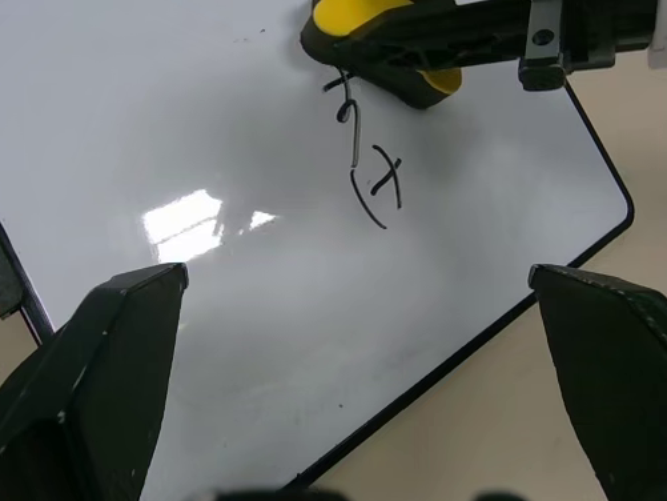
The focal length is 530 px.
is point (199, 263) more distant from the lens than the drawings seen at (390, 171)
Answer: No
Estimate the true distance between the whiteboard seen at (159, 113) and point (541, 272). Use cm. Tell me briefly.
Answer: The distance is about 12.4 cm.
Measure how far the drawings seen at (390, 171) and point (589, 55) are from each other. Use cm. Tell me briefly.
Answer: roughly 7.6 cm
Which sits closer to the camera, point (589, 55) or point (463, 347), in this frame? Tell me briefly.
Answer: The closer one is point (589, 55).
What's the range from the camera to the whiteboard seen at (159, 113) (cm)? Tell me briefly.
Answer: Depth: 16.6 cm.
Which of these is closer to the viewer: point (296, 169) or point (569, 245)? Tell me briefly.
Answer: Point (296, 169) is in front.
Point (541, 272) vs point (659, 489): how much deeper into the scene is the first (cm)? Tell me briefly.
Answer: Point (541, 272) is farther by 3.8 cm.
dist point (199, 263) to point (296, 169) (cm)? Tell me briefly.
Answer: Approximately 4.9 cm.
